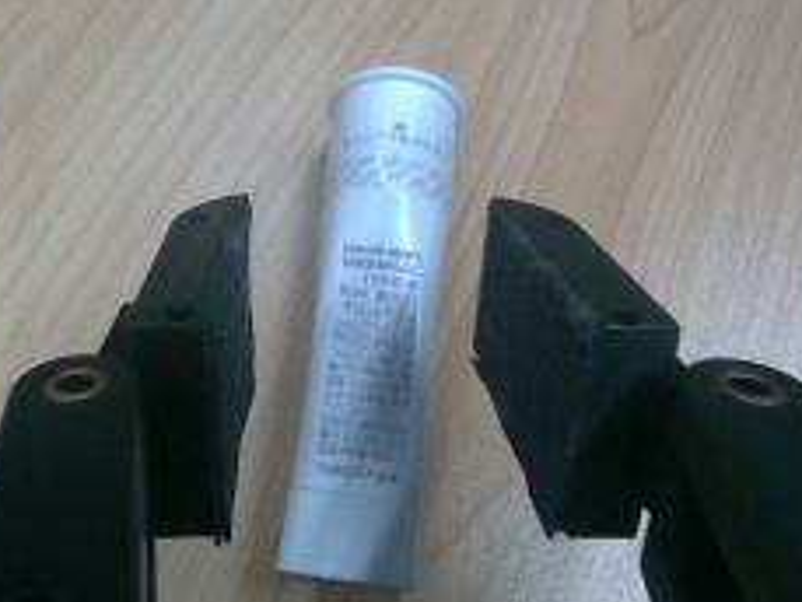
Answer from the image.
- the white tube - width (mm): 18
- the white tube estimated length (mm): 86
- camera range to the white tube (mm): 121
